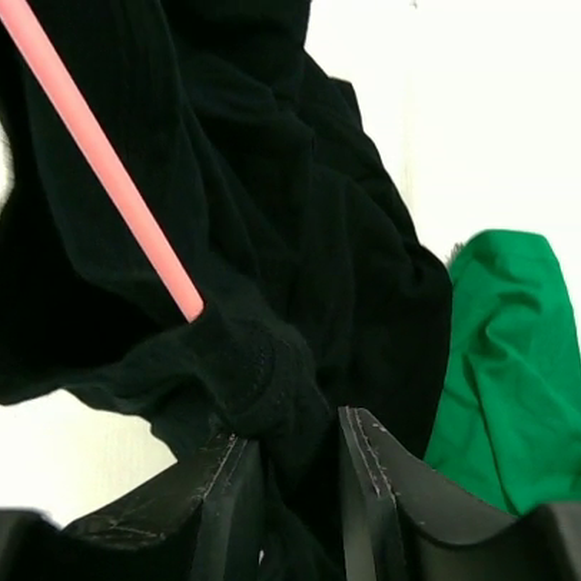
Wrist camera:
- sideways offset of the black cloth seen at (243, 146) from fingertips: Left by 3.3 cm
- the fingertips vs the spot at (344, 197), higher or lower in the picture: Lower
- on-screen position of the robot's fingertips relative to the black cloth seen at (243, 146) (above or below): Below
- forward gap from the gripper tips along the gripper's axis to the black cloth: 20.0 cm
